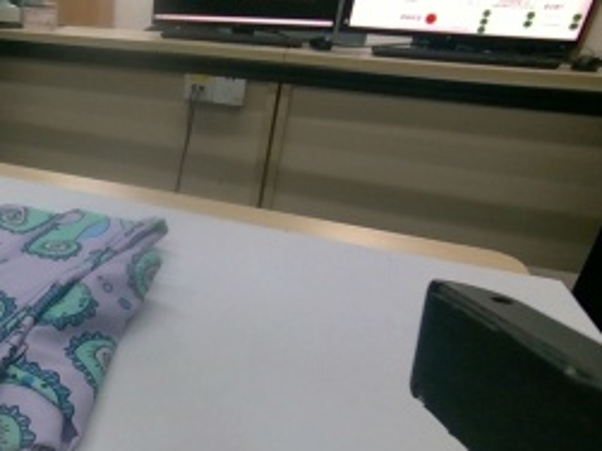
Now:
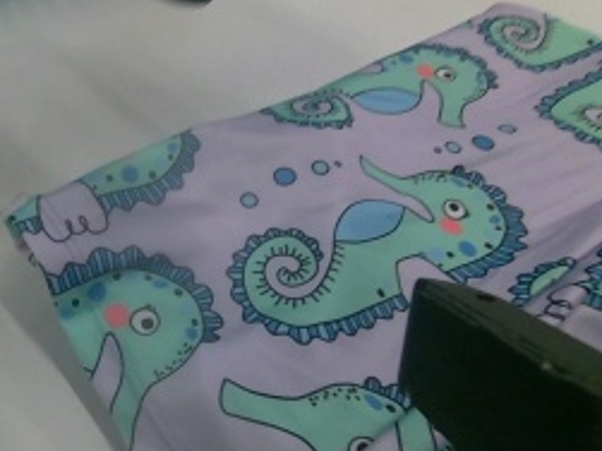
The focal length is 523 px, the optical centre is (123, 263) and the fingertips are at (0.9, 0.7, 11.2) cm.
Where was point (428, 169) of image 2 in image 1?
out of view
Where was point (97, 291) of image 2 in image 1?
out of view
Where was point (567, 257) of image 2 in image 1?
[26, 307]
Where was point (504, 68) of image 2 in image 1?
[3, 234]
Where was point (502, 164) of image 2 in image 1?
[1, 278]
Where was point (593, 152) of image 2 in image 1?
[49, 261]
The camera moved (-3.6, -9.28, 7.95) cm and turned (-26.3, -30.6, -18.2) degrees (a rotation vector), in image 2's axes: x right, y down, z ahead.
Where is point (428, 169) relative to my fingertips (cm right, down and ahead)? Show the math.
Same point in image 1: out of view, so can't triangulate
Depth ~ 20.7 cm
Right of the camera = (x - centre x) * depth / focal length = (428 - 123) * 20.7 / 523 = 12.1 cm
Down from the camera = (y - centre y) * depth / focal length = (169 - 263) * 20.7 / 523 = -3.7 cm
From the fingertips = (right, down, depth) - fingertips = (12.1, -3.7, 20.7) - (0.9, 0.7, 11.2) = (11.2, -4.4, 9.5) cm
Between the fingers? no
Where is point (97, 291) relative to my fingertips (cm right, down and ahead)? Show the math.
Same point in image 1: out of view, so can't triangulate
Depth ~ 17.1 cm
Right of the camera = (x - centre x) * depth / focal length = (97 - 123) * 17.1 / 523 = -0.9 cm
Down from the camera = (y - centre y) * depth / focal length = (291 - 263) * 17.1 / 523 = 0.9 cm
From the fingertips = (right, down, depth) - fingertips = (-0.9, 0.9, 17.1) - (0.9, 0.7, 11.2) = (-1.8, 0.2, 5.9) cm
Between the fingers? no
